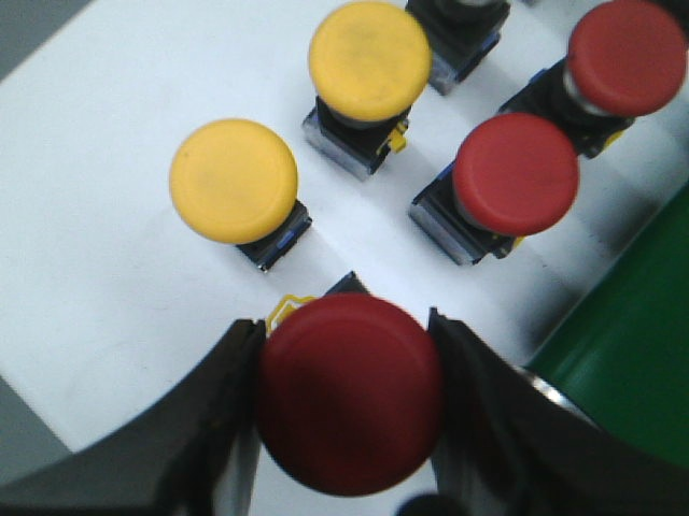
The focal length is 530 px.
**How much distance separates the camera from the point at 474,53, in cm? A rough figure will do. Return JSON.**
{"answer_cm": 21}

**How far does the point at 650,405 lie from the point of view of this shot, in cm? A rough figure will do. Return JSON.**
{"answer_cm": 16}

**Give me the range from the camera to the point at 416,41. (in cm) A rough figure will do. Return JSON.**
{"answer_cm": 17}

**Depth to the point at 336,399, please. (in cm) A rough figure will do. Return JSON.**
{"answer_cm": 10}

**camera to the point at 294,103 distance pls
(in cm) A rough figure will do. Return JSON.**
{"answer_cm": 24}

